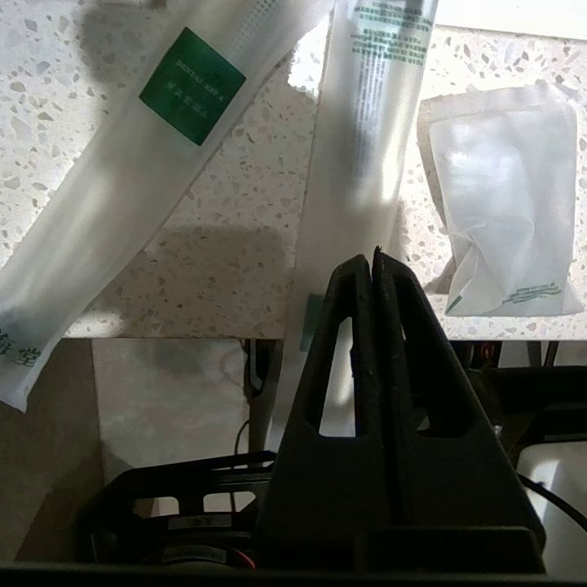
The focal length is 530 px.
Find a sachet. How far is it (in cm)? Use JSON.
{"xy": [505, 205], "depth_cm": 19.6}
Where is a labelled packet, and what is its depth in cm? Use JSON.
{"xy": [131, 188], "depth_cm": 18.2}
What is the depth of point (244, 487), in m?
0.349
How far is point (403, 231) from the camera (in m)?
0.220
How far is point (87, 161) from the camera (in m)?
0.181
